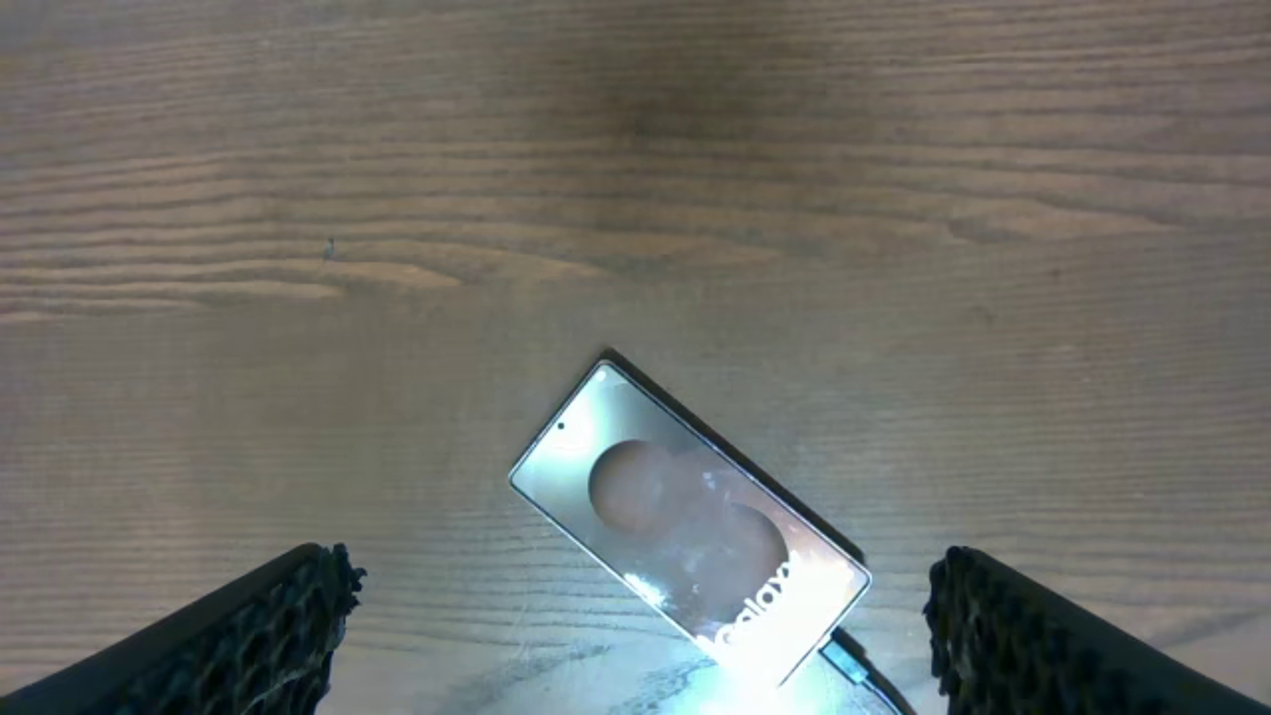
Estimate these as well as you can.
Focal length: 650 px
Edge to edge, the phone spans 8.0 cm.
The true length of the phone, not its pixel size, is 16.2 cm.
